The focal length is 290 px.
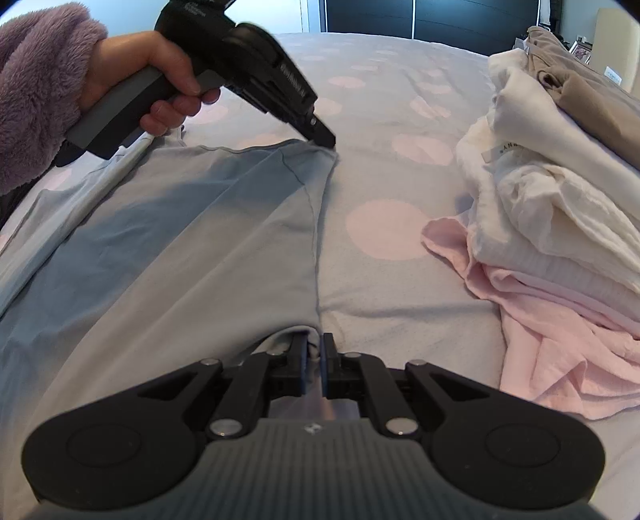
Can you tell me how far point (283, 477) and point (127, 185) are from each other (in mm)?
347

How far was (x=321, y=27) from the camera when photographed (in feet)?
6.060

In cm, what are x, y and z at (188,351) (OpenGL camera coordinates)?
(-6.4, -4.2, -13.9)

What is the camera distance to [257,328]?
0.142 m

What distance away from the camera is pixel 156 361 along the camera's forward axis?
0.448 ft

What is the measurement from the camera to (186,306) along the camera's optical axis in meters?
0.156

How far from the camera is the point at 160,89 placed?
0.524 ft

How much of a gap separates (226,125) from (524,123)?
359 mm

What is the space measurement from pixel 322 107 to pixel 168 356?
372mm

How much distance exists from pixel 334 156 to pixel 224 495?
26.6 cm

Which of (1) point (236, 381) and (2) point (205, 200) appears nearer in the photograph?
(1) point (236, 381)

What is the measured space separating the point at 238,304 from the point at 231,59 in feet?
0.510

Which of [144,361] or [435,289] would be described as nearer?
[144,361]

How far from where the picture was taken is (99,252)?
22.0 cm

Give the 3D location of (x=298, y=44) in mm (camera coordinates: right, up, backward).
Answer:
(-59, 788, -835)

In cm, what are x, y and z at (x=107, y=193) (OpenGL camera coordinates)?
(-23.9, 8.6, -27.5)

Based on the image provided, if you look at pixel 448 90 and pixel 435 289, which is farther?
pixel 448 90

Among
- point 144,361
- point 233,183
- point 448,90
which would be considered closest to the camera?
point 144,361

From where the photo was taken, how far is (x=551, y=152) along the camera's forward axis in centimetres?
10.3

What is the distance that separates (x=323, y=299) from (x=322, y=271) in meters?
0.023

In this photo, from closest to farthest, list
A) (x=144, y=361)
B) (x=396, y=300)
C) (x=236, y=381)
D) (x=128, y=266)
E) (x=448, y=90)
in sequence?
(x=236, y=381) → (x=144, y=361) → (x=396, y=300) → (x=128, y=266) → (x=448, y=90)

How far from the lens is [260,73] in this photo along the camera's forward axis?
0.529 ft

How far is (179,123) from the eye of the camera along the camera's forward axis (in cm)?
18.8
